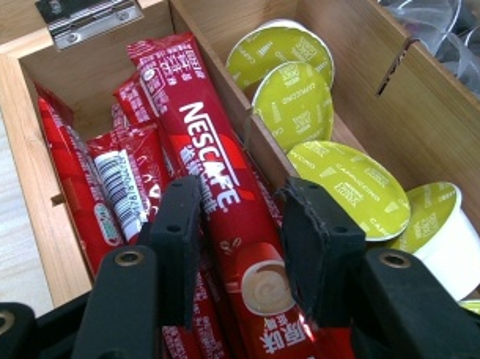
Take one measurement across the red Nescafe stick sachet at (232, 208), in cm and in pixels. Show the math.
Physical size ≈ 1.7 cm
Edge pixels: (206, 218), (262, 197)
Size in the image = √((262 - 206)² + (218 - 197)²) = 60 px
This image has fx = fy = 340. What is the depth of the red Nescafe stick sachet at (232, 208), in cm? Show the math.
Depth = focal length · physical size / size in the image = 340 · 1.7 / 60 = 9.6 cm
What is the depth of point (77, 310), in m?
0.066
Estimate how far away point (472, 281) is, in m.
0.121
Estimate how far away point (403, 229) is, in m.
0.128
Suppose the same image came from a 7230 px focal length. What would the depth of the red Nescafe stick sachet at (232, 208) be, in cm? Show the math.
Depth = focal length · physical size / size in the image = 7230 · 1.7 / 60 = 204.8 cm
